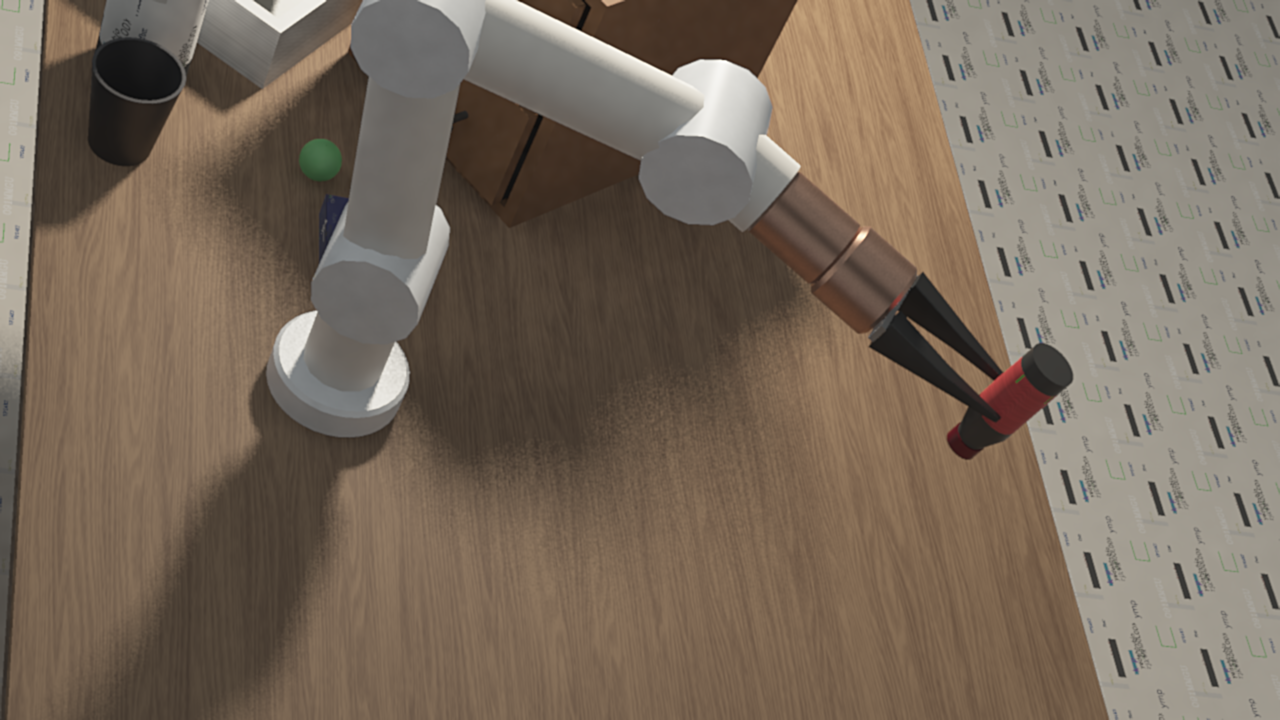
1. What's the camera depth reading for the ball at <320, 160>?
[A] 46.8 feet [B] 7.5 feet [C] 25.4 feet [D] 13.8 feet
B
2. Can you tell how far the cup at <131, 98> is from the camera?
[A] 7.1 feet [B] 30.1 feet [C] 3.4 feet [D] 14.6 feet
A
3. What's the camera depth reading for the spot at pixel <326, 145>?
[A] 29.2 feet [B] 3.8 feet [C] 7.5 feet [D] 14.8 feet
C
